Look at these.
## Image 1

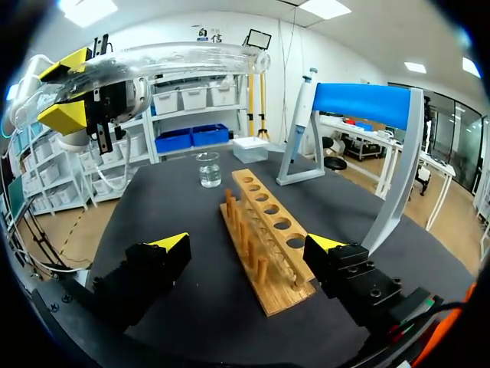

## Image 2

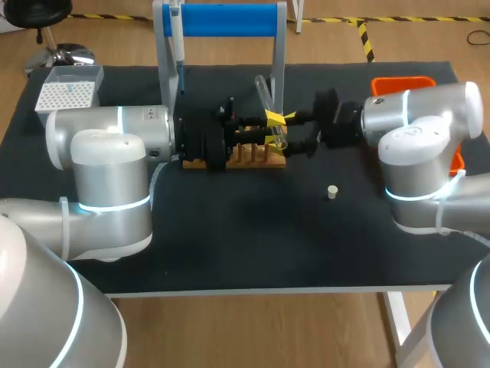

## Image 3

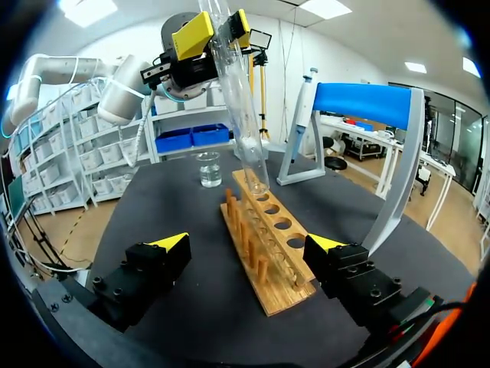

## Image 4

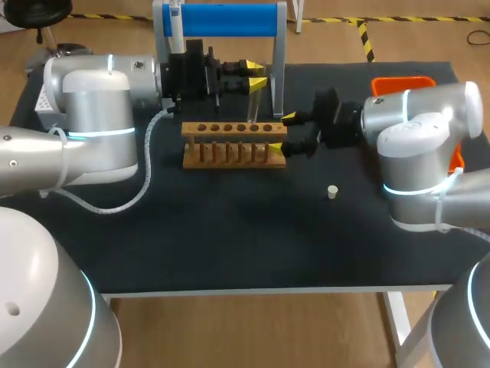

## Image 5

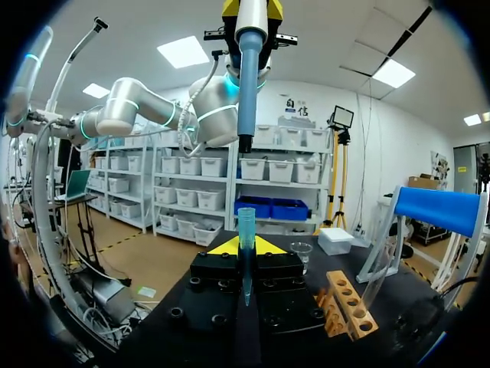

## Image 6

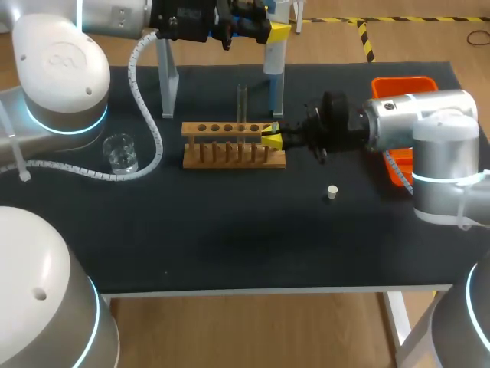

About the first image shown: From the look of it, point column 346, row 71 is 255 cm from the camera.
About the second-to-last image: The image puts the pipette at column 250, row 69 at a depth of 8 cm.
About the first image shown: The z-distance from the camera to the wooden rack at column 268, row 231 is 18 cm.
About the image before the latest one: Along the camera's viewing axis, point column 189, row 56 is 167 cm out.
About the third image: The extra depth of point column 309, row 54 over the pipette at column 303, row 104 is 187 cm.
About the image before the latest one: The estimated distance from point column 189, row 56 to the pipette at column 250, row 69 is 243 cm.
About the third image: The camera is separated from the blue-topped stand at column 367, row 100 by 19 cm.
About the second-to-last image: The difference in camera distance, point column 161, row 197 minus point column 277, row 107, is -31 cm.
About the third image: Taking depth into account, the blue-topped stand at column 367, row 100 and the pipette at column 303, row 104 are 14 cm apart.
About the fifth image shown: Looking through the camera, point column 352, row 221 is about 216 cm away.
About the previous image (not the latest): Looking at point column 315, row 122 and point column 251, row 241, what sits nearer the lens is point column 251, row 241.
